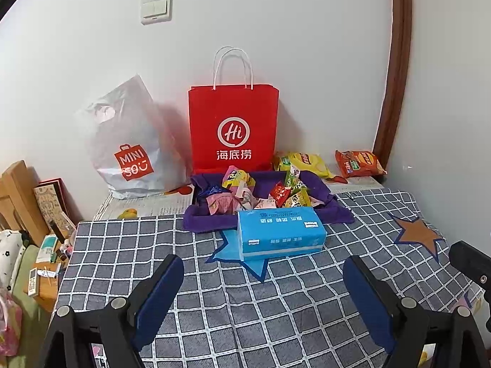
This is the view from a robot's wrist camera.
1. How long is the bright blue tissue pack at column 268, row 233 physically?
roughly 15.5 cm
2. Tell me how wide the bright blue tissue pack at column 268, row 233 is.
roughly 9.1 cm
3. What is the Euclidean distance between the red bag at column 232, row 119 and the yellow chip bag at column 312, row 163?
roughly 29.5 cm
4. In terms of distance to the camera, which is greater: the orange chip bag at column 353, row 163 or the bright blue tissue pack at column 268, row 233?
the orange chip bag
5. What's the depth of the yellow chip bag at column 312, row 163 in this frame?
roughly 68.7 cm
